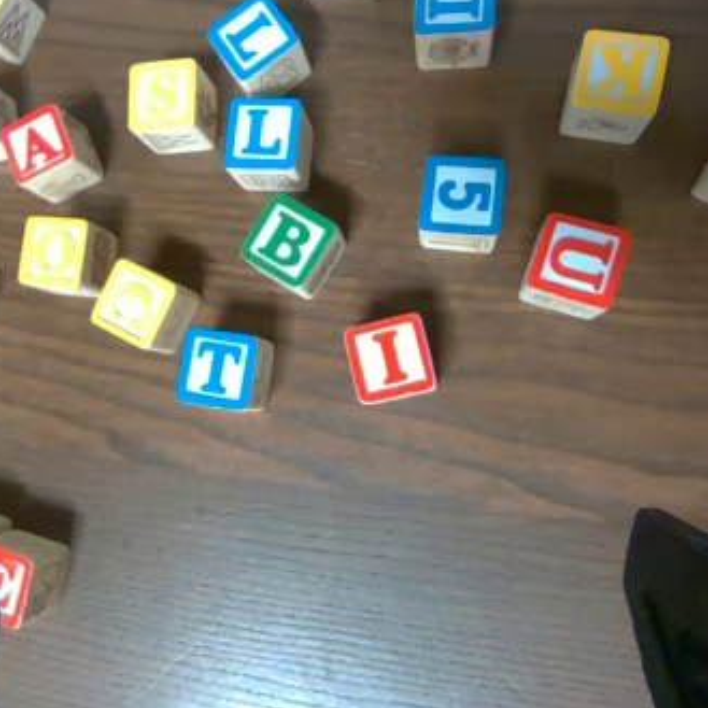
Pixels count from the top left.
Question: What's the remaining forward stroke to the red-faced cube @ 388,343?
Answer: The red-faced cube @ 388,343: 0.167 m.

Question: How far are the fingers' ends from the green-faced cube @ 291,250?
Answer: Distance is 0.193 m.

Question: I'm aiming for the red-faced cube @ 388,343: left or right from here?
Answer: It's right for the red-faced cube @ 388,343.

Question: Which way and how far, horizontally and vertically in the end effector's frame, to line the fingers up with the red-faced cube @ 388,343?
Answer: It's 0.037 m right and 0.041 m down in the gripper's frame.

